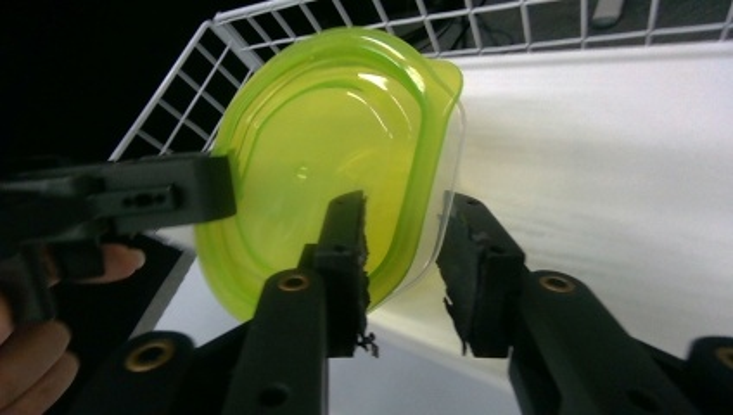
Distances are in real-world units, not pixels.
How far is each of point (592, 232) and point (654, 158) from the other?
0.084m

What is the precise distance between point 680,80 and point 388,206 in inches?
13.93

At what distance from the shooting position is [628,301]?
0.275m

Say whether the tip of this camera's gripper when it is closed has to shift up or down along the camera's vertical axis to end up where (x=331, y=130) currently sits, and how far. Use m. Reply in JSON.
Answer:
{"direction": "up", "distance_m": 0.040}

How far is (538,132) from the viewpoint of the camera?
37.5 centimetres

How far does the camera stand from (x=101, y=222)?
5.33 inches

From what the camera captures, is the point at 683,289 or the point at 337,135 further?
the point at 683,289

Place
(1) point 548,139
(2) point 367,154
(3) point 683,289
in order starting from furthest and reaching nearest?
(1) point 548,139
(3) point 683,289
(2) point 367,154

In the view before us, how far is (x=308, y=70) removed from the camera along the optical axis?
16.2 cm

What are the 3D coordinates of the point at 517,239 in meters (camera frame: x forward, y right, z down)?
(0.334, 0.135, 0.029)

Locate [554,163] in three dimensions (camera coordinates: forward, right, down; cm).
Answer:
(35.2, 17.7, -4.1)

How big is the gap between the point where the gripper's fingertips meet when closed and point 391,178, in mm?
37

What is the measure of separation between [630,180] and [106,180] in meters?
0.363

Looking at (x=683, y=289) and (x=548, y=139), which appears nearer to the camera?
(x=683, y=289)

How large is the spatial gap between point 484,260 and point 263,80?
5.18 inches

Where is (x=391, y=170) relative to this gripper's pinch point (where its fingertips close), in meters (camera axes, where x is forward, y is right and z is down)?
(0.034, 0.001, -0.021)

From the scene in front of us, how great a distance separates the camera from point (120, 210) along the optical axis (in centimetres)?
13.0

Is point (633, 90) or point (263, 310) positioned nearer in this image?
point (263, 310)

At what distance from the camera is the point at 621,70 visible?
36.6 centimetres

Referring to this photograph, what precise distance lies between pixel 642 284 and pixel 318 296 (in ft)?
0.983

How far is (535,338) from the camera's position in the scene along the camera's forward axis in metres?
0.065

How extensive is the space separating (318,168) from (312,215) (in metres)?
0.020

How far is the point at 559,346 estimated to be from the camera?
5.7cm

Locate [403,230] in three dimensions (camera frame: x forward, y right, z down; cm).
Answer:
(13.3, 1.3, 0.8)

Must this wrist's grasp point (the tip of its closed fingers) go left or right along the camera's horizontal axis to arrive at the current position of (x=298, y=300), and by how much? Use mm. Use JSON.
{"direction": "left", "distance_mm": 21}

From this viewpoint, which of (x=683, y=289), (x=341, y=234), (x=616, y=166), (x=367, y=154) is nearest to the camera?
(x=341, y=234)

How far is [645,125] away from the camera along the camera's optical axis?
33.0 centimetres
